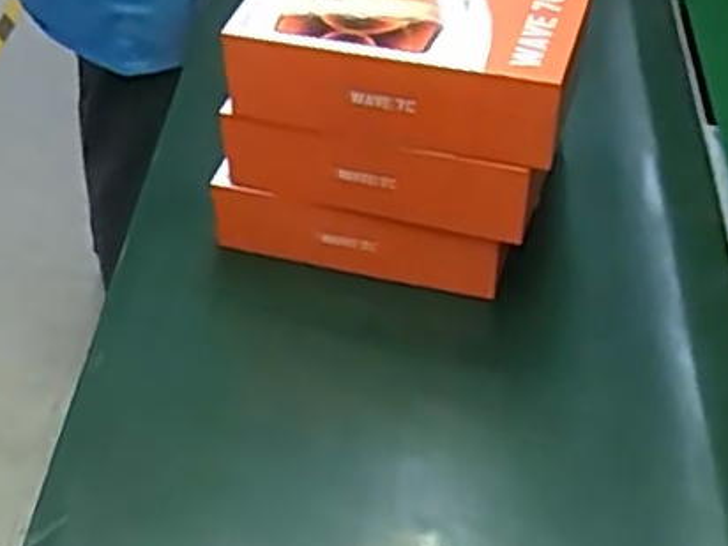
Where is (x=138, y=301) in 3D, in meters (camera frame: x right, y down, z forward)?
(-0.146, 0.018, 0.661)

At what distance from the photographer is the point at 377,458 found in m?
0.575

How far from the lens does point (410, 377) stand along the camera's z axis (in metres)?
0.616

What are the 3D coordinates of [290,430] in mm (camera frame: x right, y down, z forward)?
(-43, 91, 593)

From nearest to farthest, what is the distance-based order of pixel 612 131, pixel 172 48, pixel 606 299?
pixel 606 299, pixel 612 131, pixel 172 48

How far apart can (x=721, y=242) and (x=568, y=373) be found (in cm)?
14.7

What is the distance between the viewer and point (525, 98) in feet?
1.717

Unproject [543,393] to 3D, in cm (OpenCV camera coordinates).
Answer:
(10.1, 6.9, 59.2)

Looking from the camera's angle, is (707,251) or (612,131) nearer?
(707,251)

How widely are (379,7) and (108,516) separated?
315 millimetres

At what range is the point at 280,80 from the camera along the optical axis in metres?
0.569

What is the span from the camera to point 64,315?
1.664 metres

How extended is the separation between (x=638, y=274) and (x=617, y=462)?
132 millimetres

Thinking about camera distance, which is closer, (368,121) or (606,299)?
(368,121)

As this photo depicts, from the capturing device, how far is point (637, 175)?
0.712 m

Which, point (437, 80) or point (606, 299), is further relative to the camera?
point (606, 299)

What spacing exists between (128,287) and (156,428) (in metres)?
0.122

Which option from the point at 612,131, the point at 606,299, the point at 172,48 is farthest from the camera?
the point at 172,48

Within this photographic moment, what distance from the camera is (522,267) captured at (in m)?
0.668

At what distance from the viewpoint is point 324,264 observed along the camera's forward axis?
669 millimetres

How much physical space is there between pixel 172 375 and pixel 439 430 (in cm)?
16.4

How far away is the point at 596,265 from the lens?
2.147 feet

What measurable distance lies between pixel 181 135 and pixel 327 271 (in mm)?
480
